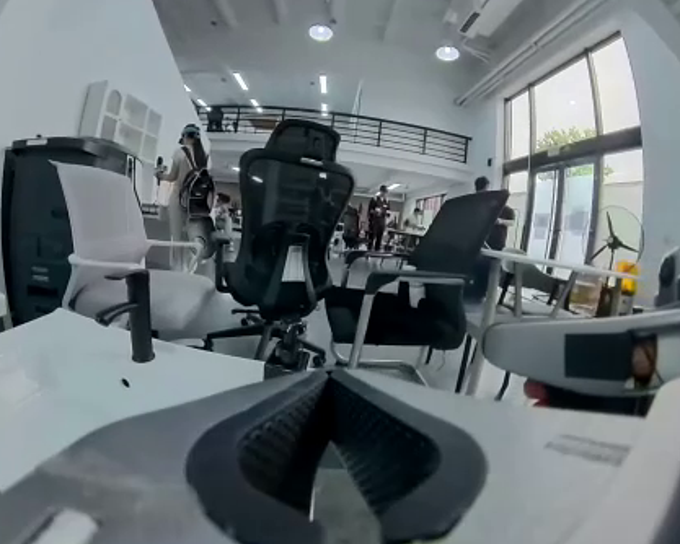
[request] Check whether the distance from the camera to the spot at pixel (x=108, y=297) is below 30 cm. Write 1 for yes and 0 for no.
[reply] 0
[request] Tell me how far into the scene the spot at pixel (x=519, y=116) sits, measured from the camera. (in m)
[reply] It's 3.941 m away.
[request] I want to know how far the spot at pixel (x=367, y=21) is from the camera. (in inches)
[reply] I'd say 140.4 in.
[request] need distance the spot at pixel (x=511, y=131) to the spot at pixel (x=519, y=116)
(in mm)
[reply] Best guess: 360 mm.
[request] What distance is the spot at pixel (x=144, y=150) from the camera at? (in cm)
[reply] It's roughly 210.6 cm from the lens.
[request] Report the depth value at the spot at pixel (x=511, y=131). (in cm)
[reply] About 422.2 cm.
